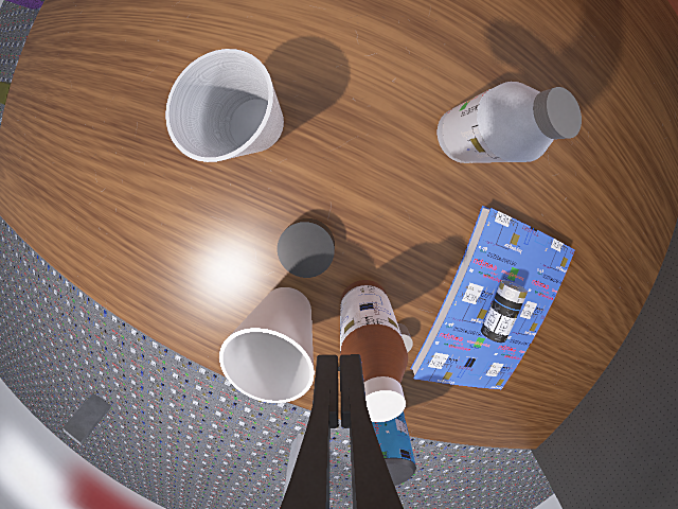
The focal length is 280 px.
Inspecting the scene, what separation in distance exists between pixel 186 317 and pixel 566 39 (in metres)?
0.614

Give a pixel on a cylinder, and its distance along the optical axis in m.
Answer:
(306, 248), 0.263 m

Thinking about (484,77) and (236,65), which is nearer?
(236,65)

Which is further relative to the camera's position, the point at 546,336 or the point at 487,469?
the point at 487,469

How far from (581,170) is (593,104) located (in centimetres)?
10.1

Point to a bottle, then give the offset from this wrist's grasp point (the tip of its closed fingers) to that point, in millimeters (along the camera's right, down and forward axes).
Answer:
(374,346), offset (24, 25, 91)

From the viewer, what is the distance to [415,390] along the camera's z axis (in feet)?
1.118

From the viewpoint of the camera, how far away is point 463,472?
1696 millimetres

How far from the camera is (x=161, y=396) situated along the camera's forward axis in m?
1.452

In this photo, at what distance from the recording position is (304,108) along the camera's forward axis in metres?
0.246

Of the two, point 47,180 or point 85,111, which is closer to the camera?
point 85,111

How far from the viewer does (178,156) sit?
257 mm

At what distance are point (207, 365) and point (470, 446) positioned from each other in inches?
83.21

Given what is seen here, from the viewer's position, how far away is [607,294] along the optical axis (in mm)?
304

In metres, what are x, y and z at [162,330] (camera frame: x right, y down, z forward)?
(-0.237, 0.102, 0.319)

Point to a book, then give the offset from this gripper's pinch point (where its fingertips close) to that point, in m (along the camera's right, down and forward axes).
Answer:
(475, 296), offset (0.147, 0.007, 0.184)

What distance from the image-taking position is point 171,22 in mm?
209

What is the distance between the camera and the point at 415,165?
0.261 meters

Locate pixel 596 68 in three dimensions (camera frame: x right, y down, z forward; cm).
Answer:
(35.8, -25.8, 20.9)

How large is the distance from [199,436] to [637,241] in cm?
237.0

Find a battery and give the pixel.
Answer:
(503, 311)

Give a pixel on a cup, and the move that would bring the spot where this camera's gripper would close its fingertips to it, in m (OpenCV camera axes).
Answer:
(272, 355), offset (-0.067, 0.064, 0.172)
